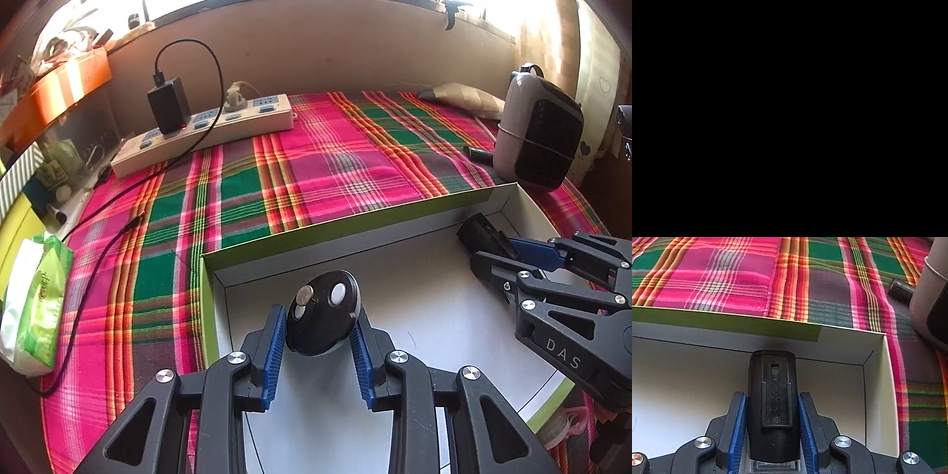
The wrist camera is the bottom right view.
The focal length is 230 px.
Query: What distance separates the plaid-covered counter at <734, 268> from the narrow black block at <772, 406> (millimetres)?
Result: approx. 144 millimetres
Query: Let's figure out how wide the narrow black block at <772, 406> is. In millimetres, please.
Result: approx. 25 millimetres
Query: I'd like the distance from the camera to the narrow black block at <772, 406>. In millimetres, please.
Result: approx. 105 millimetres
